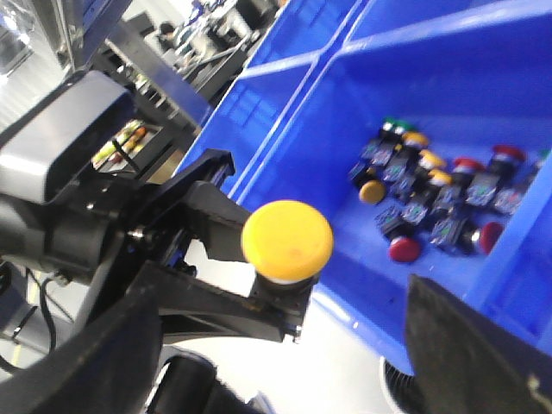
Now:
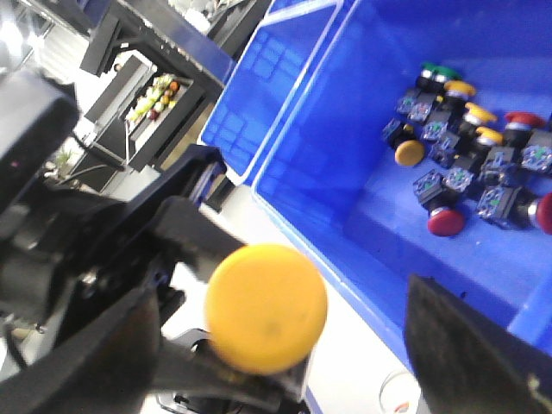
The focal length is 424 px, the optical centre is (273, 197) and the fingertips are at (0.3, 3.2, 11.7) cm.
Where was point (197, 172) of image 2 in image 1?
[211, 171]
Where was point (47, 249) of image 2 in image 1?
[103, 209]
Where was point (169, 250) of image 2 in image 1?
[190, 226]
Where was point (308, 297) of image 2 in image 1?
[320, 233]
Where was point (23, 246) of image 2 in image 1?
[79, 208]
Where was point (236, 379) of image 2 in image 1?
[256, 308]
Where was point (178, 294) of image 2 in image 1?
[191, 268]
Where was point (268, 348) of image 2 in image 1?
[292, 264]
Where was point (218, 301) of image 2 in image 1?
[255, 236]
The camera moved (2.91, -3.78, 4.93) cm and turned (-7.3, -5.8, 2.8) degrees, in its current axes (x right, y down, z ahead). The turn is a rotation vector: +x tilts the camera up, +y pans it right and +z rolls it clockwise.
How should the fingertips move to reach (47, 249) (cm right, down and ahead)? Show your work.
Match in image 1: (103, 209)
Lens distortion: small
With the camera's turn undone = (103, 209) rotated by (7.3, 5.8, -2.8) degrees = (150, 162)
Disparity in x = 150 − 47 = 103 px
Pixels from centre = 150 − 273 = -123 px
Depth = (focal length × move right − pixels from centre × move ahead) ÷ disparity = (424 × 2.91 − (-123) × 4.93) ÷ 103 = (1233.84 − (-606.39)) ÷ 103 = 1840.23 ÷ 103 = 17.9 cm
Right of the camera = (x − centre x) × depth ÷ focal length = (47 − 273) × 17.9 ÷ 424 = -9.5 cm
Down from the camera = (y − centre y) × depth ÷ focal length = (249 − 197) × 17.9 ÷ 424 = 2.2 cm
From the fingertips = (right, down, depth) − fingertips = (-9.5, 2.2, 17.9) − (0.3, 3.2, 11.7) = (-9.8, -1.0, 6.2) cm
Between the fingers? no
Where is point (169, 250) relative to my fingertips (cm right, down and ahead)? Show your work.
Match in image 1: (190, 226)
Lens distortion: small
With the camera's turn undone = (190, 226) rotated by (7.3, 5.8, -2.8) degrees = (234, 175)
Disparity in y = 175 − 250 = -75 px
Pixels from centre = 175 − 197 = -22 px
Depth = (focal length × move down − pixels from centre × move ahead) ÷ disparity = (424 × (-3.78) − (-22) × 4.93) ÷ (-75) = (-1602.72 − (-108.46)) ÷ (-75) = -1494.26 ÷ (-75) = 19.9 cm
Right of the camera = (x − centre x) × depth ÷ focal length = (169 − 273) × 19.9 ÷ 424 = -4.9 cm
Down from the camera = (y − centre y) × depth ÷ focal length = (250 − 197) × 19.9 ÷ 424 = 2.5 cm
From the fingertips = (right, down, depth) − fingertips = (-4.9, 2.5, 19.9) − (0.3, 3.2, 11.7) = (-5.2, -0.7, 8.2) cm
Between the fingers? no
